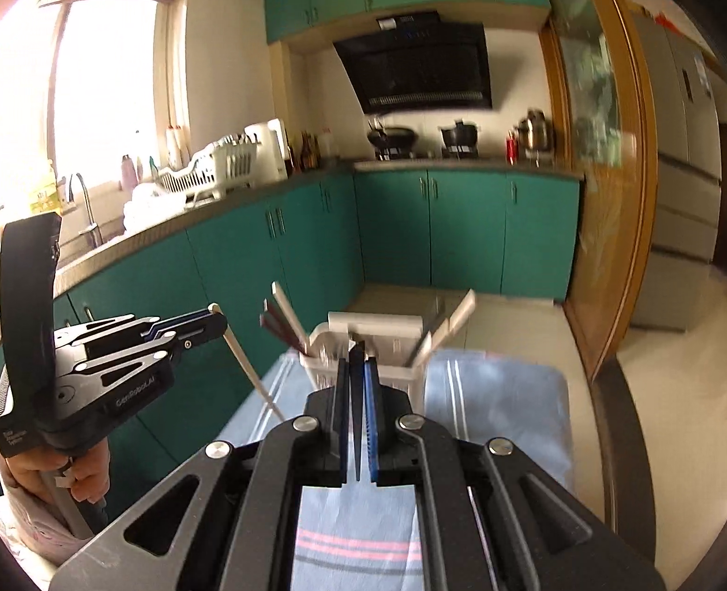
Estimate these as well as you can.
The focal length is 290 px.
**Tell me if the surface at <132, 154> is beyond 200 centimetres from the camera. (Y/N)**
N.

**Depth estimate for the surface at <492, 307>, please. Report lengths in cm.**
152.8 centimetres.

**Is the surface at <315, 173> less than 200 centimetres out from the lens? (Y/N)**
Y.

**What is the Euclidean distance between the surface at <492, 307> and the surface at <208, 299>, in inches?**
55.8 inches.

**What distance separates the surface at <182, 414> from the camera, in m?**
0.660 metres.

